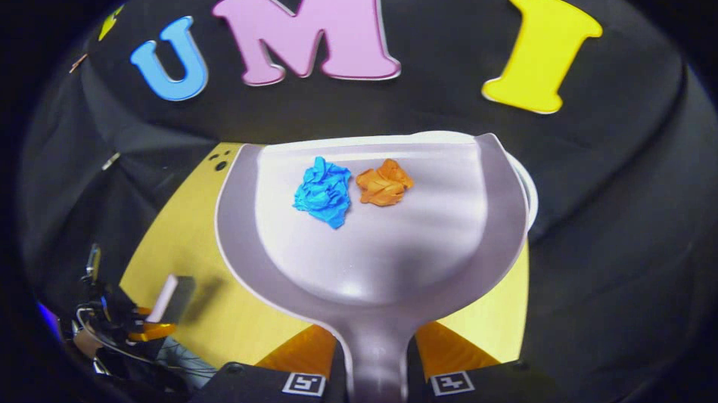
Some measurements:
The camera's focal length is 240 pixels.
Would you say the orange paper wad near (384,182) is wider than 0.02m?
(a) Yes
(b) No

a

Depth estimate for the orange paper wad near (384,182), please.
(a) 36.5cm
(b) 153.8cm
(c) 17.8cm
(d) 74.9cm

c

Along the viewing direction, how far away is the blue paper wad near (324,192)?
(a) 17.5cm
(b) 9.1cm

a

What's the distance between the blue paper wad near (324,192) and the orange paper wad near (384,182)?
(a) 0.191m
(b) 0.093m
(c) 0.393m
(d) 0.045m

d

